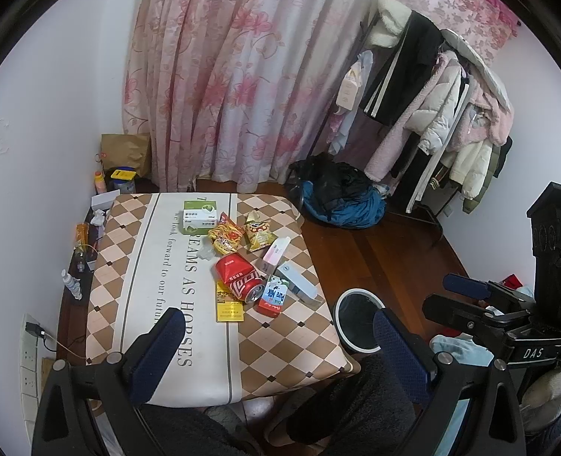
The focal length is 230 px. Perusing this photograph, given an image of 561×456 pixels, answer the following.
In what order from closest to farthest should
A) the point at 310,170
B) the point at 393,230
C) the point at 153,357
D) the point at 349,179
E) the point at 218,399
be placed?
1. the point at 153,357
2. the point at 218,399
3. the point at 349,179
4. the point at 310,170
5. the point at 393,230

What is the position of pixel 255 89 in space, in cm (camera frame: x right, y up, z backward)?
(-12.6, 71.3, -101.5)

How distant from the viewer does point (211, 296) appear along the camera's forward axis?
0.472m

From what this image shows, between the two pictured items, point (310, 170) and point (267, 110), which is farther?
point (310, 170)

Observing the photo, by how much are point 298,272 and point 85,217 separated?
1.105 meters

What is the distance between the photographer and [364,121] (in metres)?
1.374

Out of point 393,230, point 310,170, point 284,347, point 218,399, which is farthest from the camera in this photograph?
point 393,230

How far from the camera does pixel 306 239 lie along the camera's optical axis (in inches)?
52.03

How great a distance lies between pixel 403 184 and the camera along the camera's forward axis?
130.3 centimetres

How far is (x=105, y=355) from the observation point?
0.298 meters

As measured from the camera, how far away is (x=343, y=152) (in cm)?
157.7

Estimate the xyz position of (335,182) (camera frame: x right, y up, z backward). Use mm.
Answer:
(316, 266, -1283)

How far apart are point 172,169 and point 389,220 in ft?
5.360

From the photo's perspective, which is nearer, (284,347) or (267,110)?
(284,347)

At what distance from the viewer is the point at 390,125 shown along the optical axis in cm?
105.3

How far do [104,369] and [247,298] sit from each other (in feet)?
1.348

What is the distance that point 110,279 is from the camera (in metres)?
0.412

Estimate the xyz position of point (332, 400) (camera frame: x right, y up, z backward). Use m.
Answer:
(0.138, -0.443, -0.457)

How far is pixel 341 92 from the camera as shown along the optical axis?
3.141ft

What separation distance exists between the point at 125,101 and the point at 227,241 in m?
1.037

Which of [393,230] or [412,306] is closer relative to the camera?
[412,306]

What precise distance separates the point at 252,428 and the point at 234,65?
151.9 cm

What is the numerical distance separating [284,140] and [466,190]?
1243 mm
